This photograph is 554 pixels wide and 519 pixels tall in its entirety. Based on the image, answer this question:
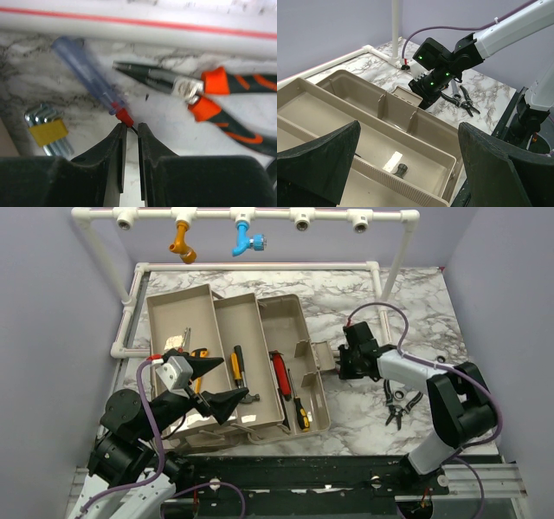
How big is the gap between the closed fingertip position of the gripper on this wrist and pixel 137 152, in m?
0.033

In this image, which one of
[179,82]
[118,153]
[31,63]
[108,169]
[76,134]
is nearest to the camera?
[108,169]

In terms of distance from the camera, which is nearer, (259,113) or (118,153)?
(118,153)

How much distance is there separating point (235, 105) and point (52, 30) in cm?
15.0

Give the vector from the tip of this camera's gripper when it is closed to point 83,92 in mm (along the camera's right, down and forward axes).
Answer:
(-44, -30, 2)

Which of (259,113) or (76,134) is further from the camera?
(76,134)

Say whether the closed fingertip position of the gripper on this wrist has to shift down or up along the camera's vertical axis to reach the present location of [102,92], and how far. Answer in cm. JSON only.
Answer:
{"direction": "up", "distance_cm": 2.9}

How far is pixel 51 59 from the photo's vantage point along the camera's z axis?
0.143 metres

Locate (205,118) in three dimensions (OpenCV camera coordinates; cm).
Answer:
(5.0, 1.1, 12.8)

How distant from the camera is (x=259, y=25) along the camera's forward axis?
0.096 m

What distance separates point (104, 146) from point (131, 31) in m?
0.071

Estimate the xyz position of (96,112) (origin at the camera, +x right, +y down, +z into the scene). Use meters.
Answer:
(-0.039, 0.008, 0.156)

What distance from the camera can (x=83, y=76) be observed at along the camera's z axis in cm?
13.4

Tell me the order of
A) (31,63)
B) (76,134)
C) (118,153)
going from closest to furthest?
1. (118,153)
2. (31,63)
3. (76,134)

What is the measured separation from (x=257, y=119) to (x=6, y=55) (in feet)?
0.727

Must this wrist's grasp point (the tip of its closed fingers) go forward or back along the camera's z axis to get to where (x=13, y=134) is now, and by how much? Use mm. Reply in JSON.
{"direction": "forward", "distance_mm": 27}

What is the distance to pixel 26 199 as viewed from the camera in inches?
1.15

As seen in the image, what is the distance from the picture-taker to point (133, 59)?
5.32 inches

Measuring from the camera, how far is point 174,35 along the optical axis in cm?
10.3

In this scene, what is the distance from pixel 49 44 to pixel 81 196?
13.1 cm

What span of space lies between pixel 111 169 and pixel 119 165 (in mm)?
26

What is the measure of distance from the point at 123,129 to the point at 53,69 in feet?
0.268

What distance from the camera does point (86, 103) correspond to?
0.154 metres

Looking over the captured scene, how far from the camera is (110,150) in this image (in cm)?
8.5

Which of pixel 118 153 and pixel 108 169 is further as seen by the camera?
pixel 118 153

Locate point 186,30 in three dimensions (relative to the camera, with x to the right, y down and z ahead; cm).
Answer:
(2.8, -4.4, 10.0)

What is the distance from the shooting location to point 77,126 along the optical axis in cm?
16.4
